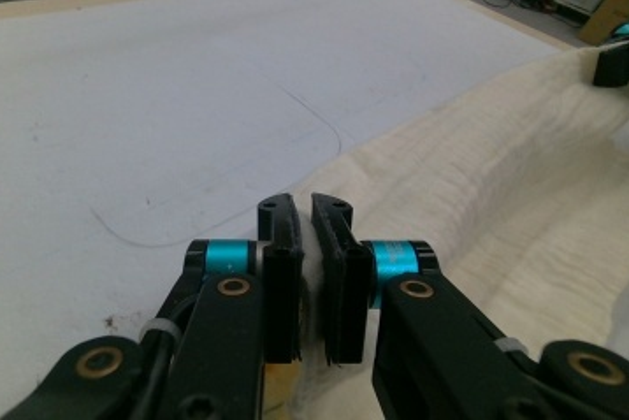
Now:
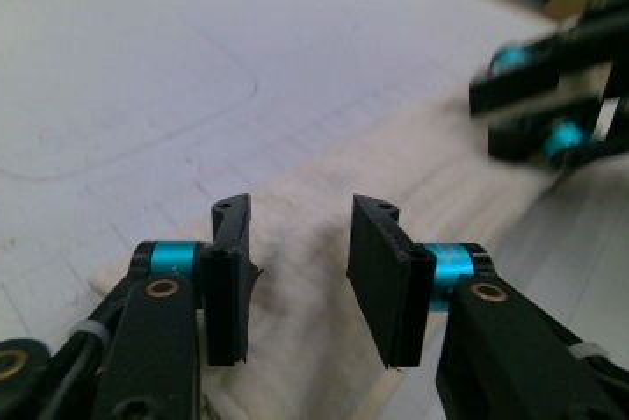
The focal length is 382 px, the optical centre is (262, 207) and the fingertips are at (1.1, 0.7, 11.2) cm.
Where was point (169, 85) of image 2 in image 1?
[258, 143]
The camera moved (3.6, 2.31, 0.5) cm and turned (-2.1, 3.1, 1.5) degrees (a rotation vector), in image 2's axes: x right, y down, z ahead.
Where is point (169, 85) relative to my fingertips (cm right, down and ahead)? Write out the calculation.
In image 1: (258, 143)
Lens distortion: small
Corrected for the turn = (258, 143) rotated by (2.1, -3.1, -1.5) degrees = (235, 129)
Parallax in x = 235 − 169 = 66 px
Pixels from centre = 235 − 262 = -27 px
Depth = (focal length × move right − pixels from centre × move ahead) ÷ parallax = (382 × 3.6 − (-27) × 0.5) ÷ 66 = (1375.2 − (-13.5)) ÷ 66 = 1388.7 ÷ 66 = 21.0 cm
Right of the camera = (x − centre x) × depth ÷ focal length = (169 − 262) × 21.0 ÷ 382 = -5.1 cm
Down from the camera = (y − centre y) × depth ÷ focal length = (85 − 207) × 21.0 ÷ 382 = -6.7 cm
From the fingertips = (right, down, depth) − fingertips = (-5.1, -6.7, 21.0) − (1.1, 0.7, 11.2) = (-6.2, -7.4, 9.8) cm
Between the fingers? no
